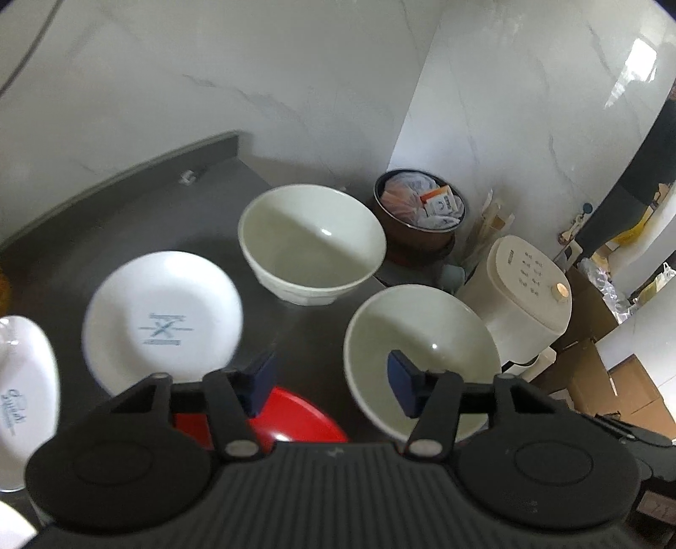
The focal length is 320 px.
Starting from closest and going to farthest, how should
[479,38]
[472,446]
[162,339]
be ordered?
[472,446] → [162,339] → [479,38]

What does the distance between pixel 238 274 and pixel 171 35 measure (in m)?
0.339

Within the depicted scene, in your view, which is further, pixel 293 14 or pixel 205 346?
pixel 293 14

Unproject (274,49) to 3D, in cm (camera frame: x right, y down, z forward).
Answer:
(-9.7, -37.3, 40.3)

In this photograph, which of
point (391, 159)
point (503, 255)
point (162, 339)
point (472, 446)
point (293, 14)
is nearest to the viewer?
point (472, 446)

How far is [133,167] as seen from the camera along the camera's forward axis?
1.241ft

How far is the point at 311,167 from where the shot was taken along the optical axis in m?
0.713

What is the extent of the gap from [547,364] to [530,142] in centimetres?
52.5

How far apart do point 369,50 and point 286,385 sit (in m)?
0.650

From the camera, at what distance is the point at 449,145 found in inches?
30.83

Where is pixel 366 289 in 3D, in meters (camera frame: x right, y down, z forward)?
(0.040, 0.012, 0.389)

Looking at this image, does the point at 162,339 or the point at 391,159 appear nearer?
the point at 162,339

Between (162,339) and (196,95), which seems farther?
(196,95)

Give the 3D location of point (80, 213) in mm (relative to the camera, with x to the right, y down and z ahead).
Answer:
(-365, -96, 334)

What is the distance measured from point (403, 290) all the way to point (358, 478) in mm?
259

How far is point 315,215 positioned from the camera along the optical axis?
38.4cm

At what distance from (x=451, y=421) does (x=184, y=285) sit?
0.324 metres

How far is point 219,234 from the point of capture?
0.396 metres

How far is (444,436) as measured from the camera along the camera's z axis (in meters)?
0.063

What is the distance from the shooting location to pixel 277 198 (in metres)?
0.356

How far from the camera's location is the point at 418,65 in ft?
2.229

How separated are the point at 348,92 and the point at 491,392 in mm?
682

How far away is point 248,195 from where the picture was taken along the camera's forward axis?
0.453 metres
